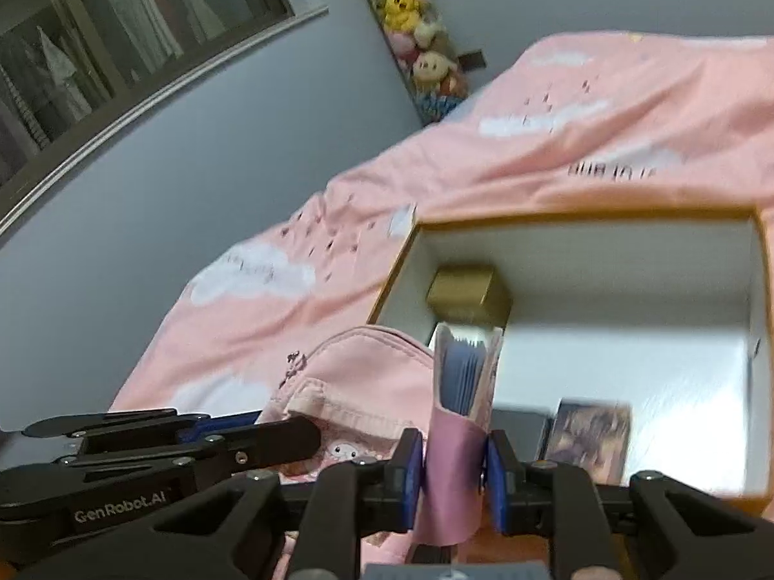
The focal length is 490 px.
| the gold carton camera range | 449 mm |
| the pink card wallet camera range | 132 mm |
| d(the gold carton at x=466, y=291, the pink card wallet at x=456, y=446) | 324 mm |
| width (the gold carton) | 84 mm |
